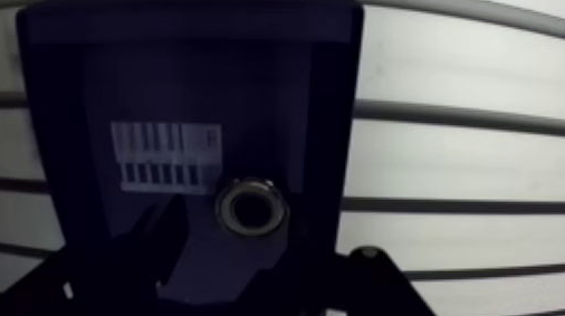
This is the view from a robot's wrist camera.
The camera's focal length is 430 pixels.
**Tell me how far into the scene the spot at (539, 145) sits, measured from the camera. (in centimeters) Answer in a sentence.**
Measured from the camera, the spot at (539, 145) is 18.9 centimeters away.

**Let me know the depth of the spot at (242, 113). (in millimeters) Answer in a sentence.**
The spot at (242, 113) has a depth from the camera of 175 millimeters.

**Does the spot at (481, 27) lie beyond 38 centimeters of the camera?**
Nope.

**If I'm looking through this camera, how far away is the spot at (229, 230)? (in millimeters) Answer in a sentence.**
The spot at (229, 230) lies at roughly 191 millimeters from the camera.

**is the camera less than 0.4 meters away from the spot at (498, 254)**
Yep.

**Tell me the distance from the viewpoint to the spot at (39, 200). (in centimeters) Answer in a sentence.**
The range from the camera to the spot at (39, 200) is 20.8 centimeters.

